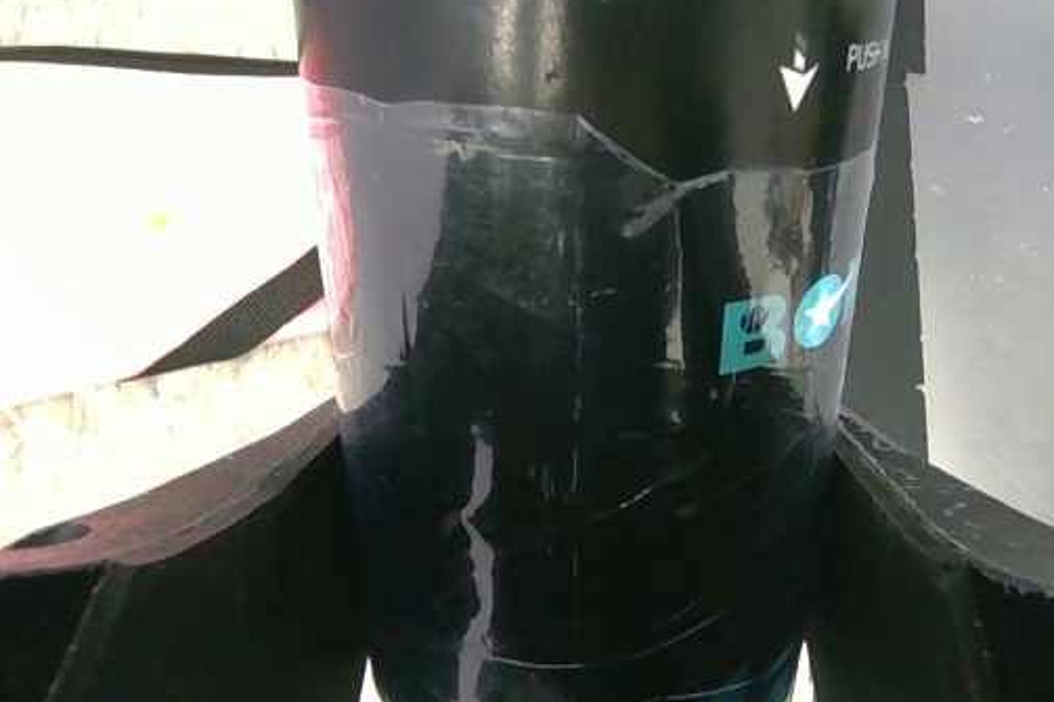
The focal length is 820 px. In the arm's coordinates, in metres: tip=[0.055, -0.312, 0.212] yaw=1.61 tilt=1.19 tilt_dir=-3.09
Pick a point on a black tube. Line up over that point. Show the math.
Black tube: at (575, 166)
Going straight down, the gripper lands at: (599, 394)
Offset right in the image ≈ 0.003 m
Offset up in the image ≈ 0.003 m
Image right, in the arm's axes = (cos(yaw), sin(yaw)) = (cos(1.61), sin(1.61)) = (-0.039, 0.999)
Image up, in the arm's axes = (-sin(yaw), cos(yaw)) = (-0.999, -0.039)
Move = offset right * image right + offset up * image up = 0.003 * (-0.039, 0.999) + 0.003 * (-0.999, -0.039) = (-0.003, 0.003) m
Target = tip + move = (0.055, -0.312) + (-0.003, 0.003) = (0.052, -0.309) m
Length of the move = sqrt((-0.003)^2 + 0.003^2) = 0.004 m
Lined up before the move (within 0.02 m)? 0.004 < 0.02, so yes
